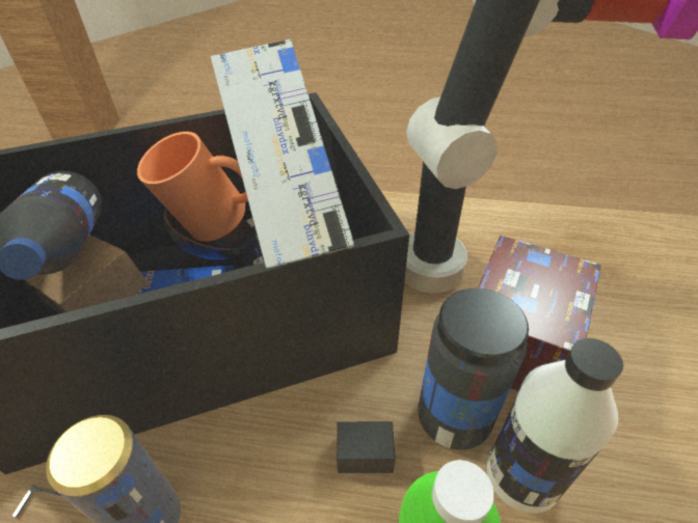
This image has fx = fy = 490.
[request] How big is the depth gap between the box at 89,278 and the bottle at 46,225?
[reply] Estimated 0.066 m.
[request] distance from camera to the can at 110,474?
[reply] It's about 0.305 m away.
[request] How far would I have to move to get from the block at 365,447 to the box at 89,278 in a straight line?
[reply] Close to 0.303 m.
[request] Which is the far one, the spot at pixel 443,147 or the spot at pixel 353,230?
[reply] That's the spot at pixel 353,230.
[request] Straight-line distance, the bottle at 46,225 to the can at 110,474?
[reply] Around 0.216 m, point to point.
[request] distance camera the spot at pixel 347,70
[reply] About 2.607 m.
